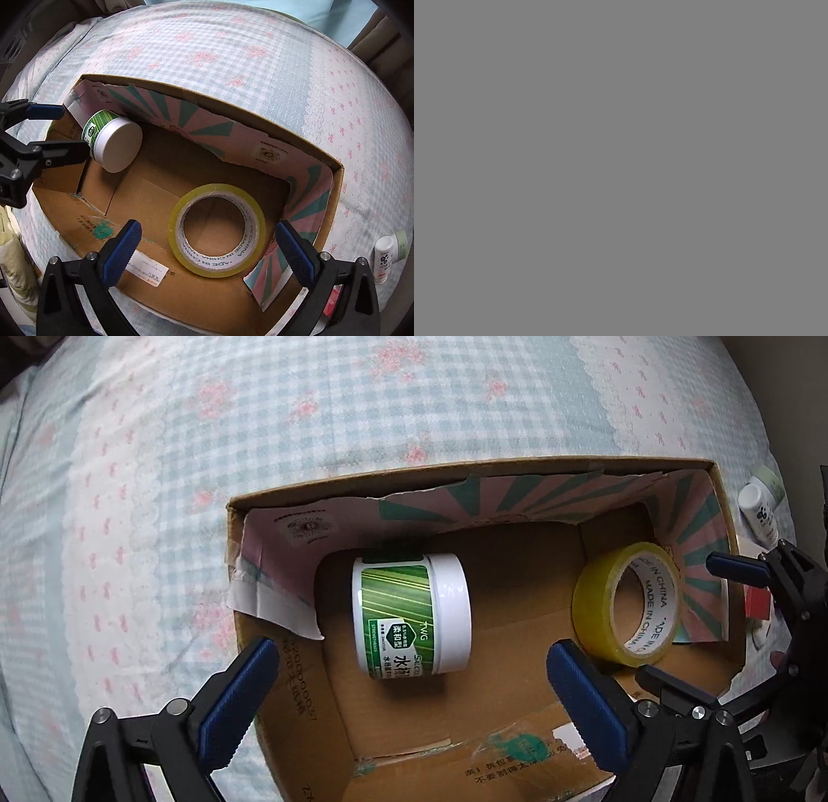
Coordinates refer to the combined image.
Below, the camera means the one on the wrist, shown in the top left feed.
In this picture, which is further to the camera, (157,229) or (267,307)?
(157,229)

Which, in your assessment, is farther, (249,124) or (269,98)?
(269,98)

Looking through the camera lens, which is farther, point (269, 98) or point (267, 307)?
point (269, 98)

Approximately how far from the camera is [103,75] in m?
0.12

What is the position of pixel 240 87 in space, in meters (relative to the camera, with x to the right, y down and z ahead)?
(0.051, -0.137, 0.212)

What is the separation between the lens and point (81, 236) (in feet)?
0.38

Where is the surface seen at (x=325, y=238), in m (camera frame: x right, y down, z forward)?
(0.085, 0.045, 0.085)

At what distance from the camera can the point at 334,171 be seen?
97 millimetres

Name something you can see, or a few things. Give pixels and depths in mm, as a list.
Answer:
- bedspread (233, 51): 227 mm

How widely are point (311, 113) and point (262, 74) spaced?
0.10 metres

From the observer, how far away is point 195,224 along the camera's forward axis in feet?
0.61

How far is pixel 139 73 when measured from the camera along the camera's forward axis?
0.23 metres

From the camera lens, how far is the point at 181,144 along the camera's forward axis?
0.20 metres

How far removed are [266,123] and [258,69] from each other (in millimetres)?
188

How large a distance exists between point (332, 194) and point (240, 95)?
18.3 centimetres

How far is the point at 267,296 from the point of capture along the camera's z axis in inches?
4.01

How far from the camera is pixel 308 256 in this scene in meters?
0.07

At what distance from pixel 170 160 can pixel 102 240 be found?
0.13 meters
